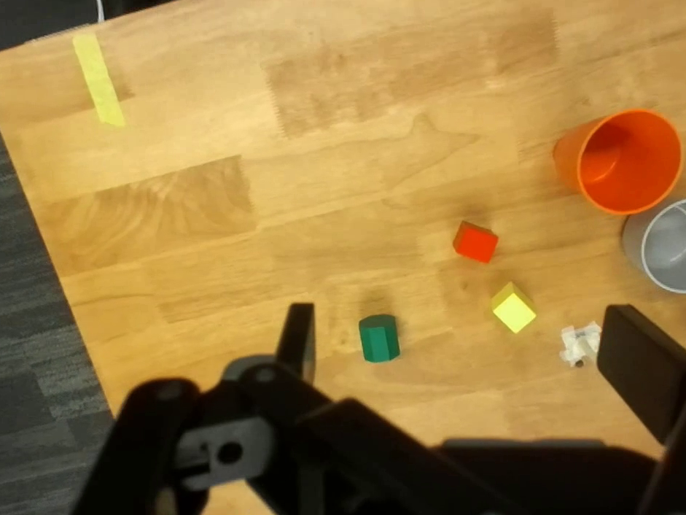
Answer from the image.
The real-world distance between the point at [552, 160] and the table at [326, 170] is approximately 220 mm.
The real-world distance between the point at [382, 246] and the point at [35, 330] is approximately 1194 mm.
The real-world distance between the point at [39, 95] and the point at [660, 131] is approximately 555 mm.
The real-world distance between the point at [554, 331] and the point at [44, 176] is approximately 546 mm.
